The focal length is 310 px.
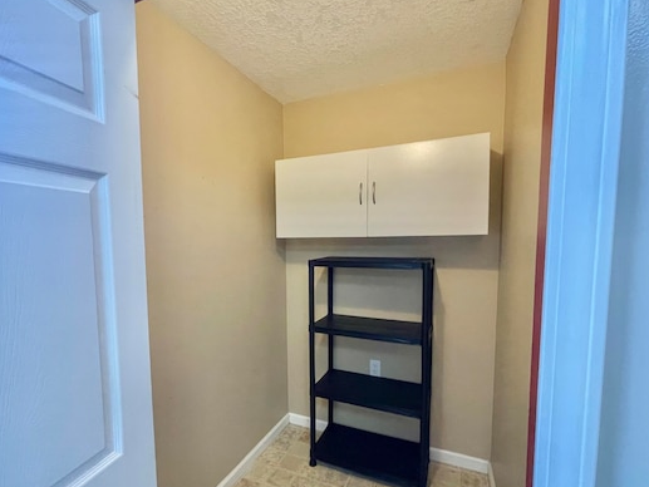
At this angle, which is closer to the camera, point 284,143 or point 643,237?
point 643,237

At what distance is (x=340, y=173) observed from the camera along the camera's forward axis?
1.87 m

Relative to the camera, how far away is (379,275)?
208 cm

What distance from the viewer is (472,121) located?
1.91 metres

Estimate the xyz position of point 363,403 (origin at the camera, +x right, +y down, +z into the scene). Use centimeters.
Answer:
(22, 94, 177)

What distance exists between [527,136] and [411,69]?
3.07 ft

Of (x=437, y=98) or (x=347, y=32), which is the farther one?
(x=437, y=98)

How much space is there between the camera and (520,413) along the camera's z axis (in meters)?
1.15

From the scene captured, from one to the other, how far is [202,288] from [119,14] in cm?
114

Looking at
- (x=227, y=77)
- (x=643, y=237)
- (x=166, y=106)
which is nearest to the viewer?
(x=643, y=237)

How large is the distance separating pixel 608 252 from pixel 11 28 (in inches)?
39.3

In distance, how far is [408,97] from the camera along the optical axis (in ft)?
6.62

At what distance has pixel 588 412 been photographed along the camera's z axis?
0.51 metres

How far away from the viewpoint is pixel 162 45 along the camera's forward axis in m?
1.37

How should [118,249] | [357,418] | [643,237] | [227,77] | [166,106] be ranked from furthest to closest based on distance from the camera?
[357,418] → [227,77] → [166,106] → [118,249] → [643,237]

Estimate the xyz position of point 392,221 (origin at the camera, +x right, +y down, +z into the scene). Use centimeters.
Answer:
(37, -11, 177)

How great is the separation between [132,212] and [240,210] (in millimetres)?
1152

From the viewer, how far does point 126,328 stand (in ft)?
2.25

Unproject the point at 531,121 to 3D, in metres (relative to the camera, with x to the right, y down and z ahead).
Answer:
(0.73, -0.43, 1.19)

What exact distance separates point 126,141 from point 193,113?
923mm

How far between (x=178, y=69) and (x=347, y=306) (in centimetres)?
165

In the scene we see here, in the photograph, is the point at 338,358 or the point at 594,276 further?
the point at 338,358

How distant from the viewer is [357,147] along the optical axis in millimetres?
2139
